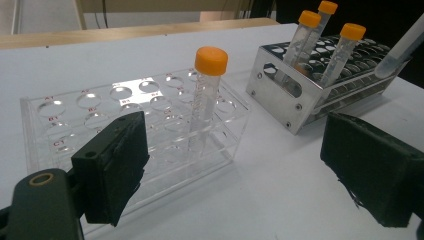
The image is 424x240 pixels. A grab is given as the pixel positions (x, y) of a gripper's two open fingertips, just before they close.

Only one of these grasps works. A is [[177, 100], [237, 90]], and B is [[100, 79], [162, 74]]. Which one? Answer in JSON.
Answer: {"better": "A", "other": "misses"}

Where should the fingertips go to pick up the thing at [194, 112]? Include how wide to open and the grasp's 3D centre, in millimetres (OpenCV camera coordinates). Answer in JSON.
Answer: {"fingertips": [[170, 72], [228, 123]], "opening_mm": 67, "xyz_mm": [-11, -17, 153]}

